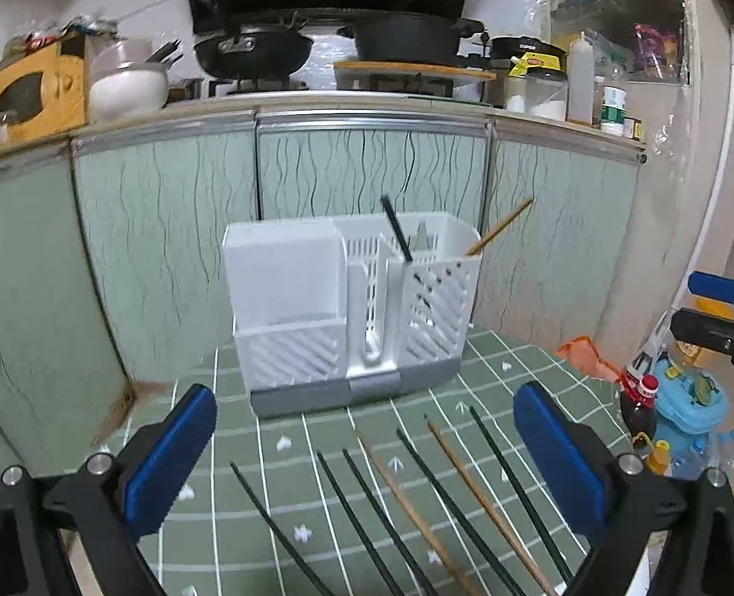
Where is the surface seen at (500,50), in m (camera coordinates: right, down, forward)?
(0.402, -0.735, 0.844)

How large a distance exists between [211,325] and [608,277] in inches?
39.43

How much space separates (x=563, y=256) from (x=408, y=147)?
44.0 cm

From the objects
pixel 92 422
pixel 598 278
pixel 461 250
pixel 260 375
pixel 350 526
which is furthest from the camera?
pixel 598 278

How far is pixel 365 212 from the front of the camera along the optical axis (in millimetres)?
689

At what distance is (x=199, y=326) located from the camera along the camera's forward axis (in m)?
0.78

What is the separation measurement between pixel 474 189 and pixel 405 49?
404 millimetres

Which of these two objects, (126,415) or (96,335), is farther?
(126,415)

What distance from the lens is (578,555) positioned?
8.29 inches

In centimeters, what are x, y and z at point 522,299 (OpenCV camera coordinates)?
(36.5, 0.6, 79.7)

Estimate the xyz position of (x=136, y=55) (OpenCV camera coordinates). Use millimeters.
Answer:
(-485, -509, 517)

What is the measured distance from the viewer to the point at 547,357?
461 millimetres

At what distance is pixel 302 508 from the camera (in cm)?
26.5

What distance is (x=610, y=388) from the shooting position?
1.395 feet

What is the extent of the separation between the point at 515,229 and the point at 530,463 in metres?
0.53

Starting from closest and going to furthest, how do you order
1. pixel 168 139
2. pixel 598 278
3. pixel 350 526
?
pixel 350 526, pixel 168 139, pixel 598 278

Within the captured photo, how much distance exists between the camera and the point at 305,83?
1.04 meters

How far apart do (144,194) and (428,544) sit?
0.76 metres

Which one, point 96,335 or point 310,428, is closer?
point 310,428

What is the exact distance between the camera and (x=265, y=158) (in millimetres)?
623

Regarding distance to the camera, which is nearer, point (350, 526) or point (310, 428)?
point (350, 526)

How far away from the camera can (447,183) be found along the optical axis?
2.203 feet

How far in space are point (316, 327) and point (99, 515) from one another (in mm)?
273
